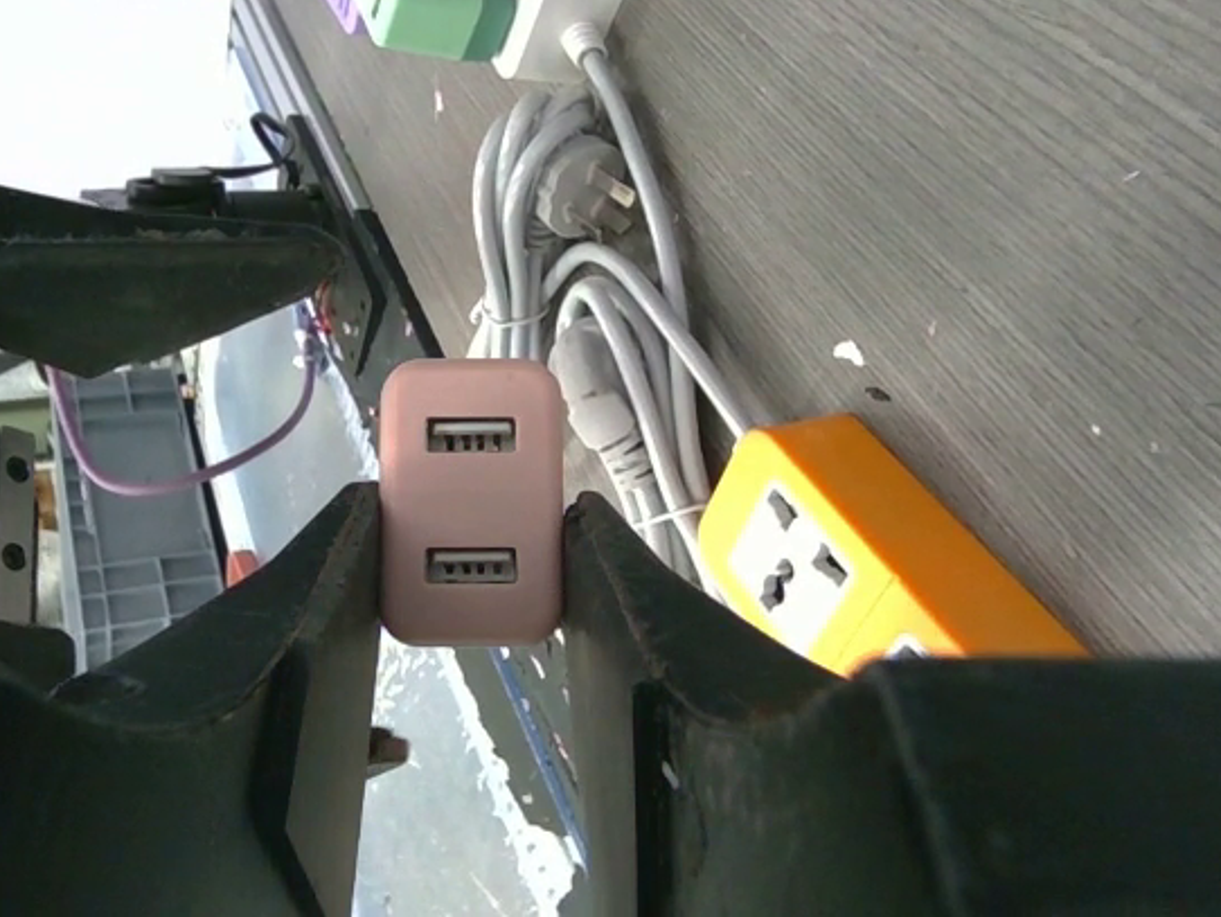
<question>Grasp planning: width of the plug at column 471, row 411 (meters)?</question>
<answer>0.025 meters</answer>
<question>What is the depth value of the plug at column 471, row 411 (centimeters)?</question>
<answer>13.4 centimeters</answer>
